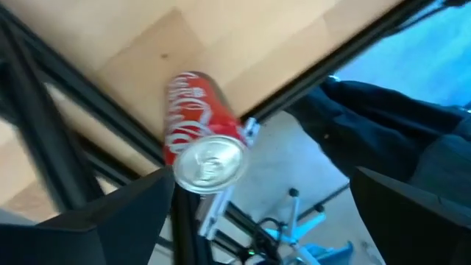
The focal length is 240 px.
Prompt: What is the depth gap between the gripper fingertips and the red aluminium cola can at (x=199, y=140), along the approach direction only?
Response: ~54 mm.

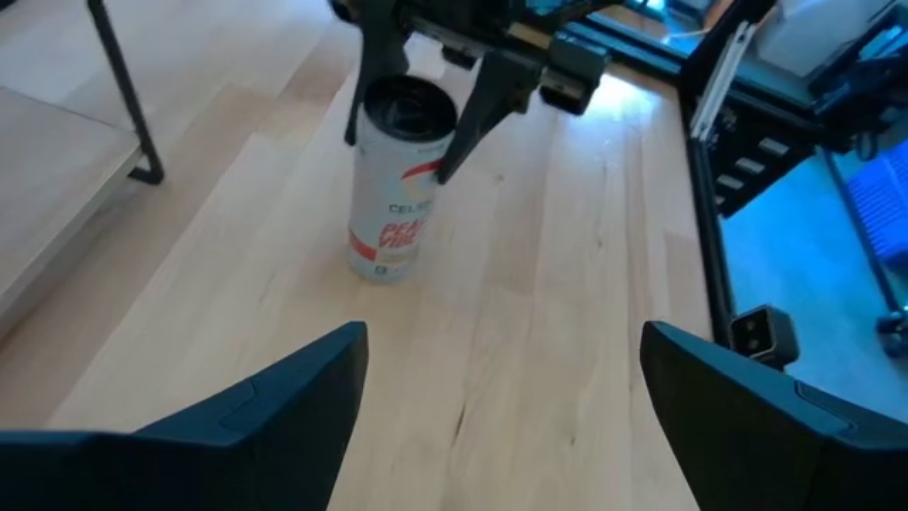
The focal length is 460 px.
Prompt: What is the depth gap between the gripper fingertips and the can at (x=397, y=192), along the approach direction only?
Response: ~179 mm.

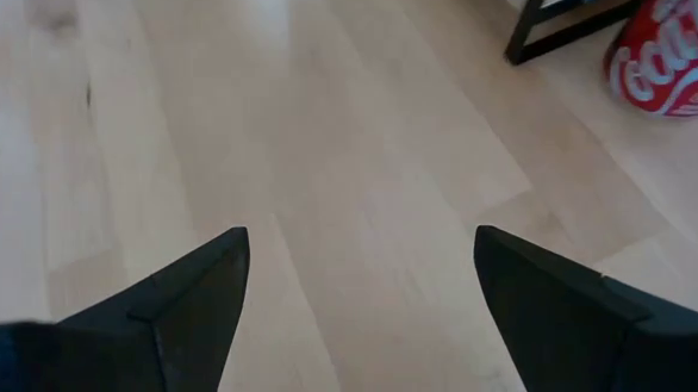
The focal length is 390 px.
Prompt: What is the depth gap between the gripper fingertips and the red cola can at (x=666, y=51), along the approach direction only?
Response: ~105 mm.

